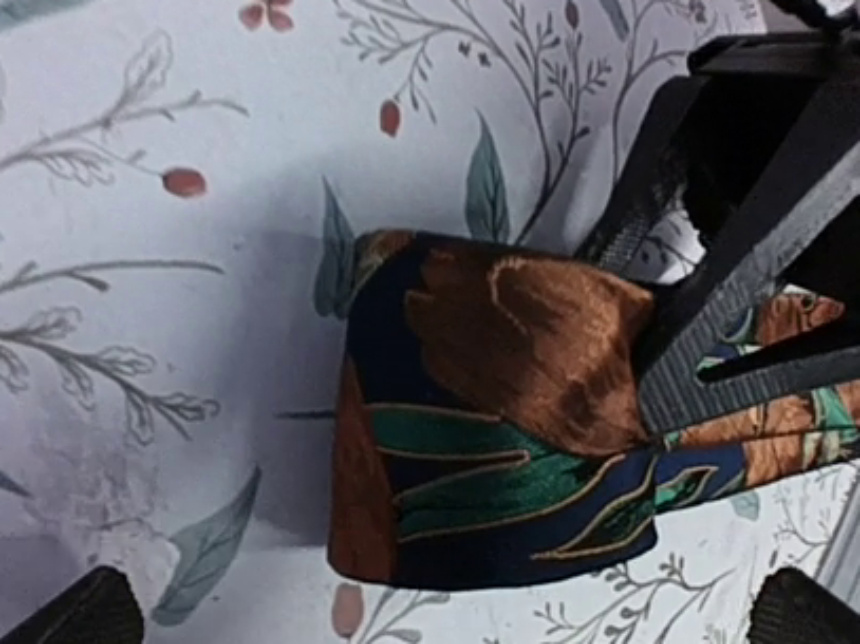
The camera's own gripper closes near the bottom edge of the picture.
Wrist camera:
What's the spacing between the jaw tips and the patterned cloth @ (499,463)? 25 mm
